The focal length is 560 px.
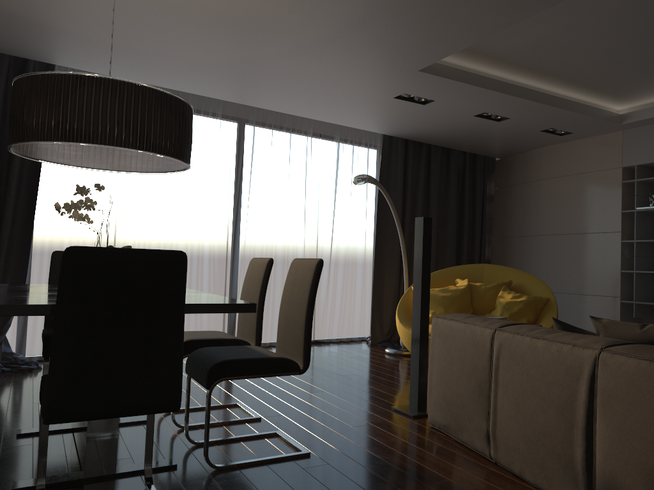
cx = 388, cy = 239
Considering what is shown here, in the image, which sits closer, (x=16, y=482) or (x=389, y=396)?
(x=16, y=482)

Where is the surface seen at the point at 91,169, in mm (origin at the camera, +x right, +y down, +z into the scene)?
(-1638, -386, 3097)

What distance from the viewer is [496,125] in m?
6.05

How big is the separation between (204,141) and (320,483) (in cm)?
430

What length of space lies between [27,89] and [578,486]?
9.16 feet

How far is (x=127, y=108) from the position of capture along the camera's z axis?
8.13 ft

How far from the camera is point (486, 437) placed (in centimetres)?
271

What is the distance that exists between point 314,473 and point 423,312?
1.38 metres

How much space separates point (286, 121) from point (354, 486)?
478 centimetres

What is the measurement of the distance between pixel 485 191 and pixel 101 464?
622 cm

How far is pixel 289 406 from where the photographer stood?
368 centimetres

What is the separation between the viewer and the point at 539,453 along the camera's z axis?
90.8 inches

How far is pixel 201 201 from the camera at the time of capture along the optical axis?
578cm

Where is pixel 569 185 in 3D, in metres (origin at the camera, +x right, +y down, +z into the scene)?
(2.13, -0.64, 6.63)

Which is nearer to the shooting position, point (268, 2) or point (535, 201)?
point (268, 2)

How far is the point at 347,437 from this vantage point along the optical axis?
3.06m

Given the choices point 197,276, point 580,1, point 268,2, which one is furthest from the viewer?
point 197,276

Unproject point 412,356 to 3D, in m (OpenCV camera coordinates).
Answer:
(0.16, 0.77, 3.67)

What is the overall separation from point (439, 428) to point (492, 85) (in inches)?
119

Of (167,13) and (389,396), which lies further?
(389,396)

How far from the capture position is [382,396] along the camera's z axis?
405cm

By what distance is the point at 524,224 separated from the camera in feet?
23.8

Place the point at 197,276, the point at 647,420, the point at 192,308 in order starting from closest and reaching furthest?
the point at 647,420
the point at 192,308
the point at 197,276
